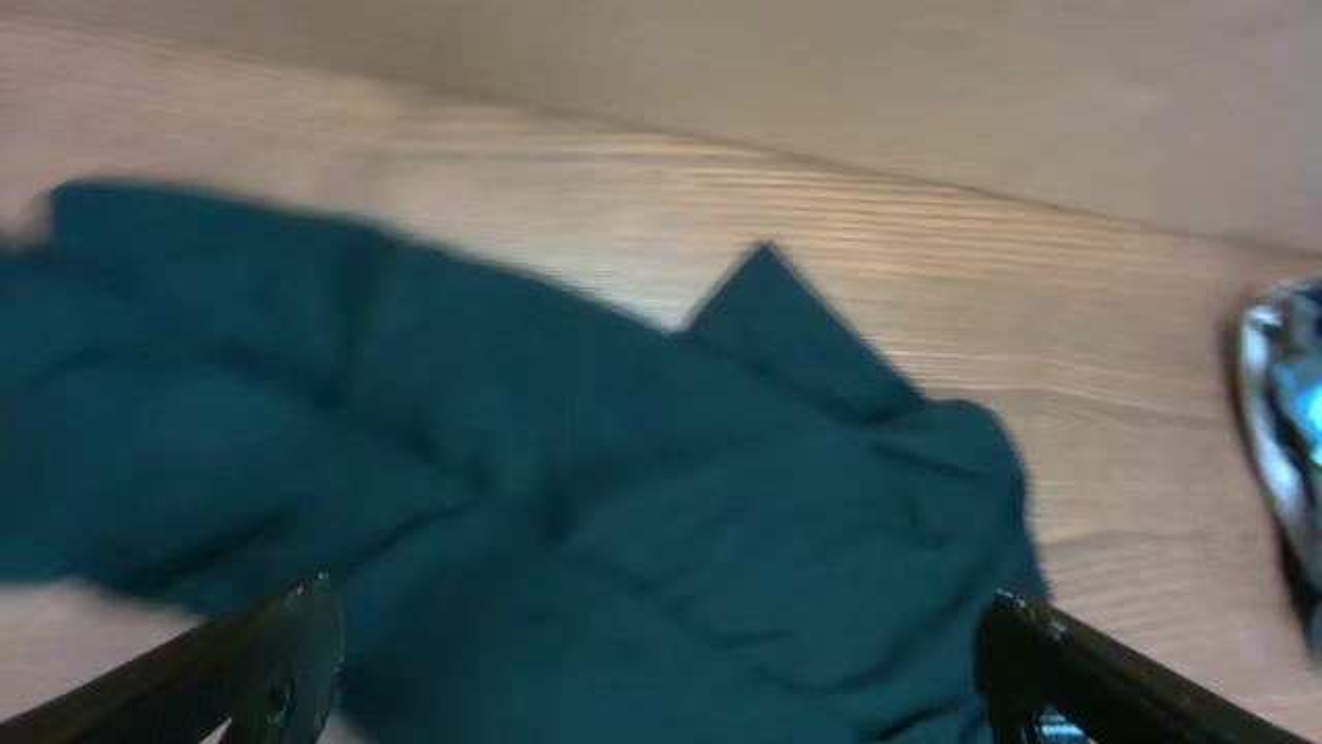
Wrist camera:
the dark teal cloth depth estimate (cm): 35.6
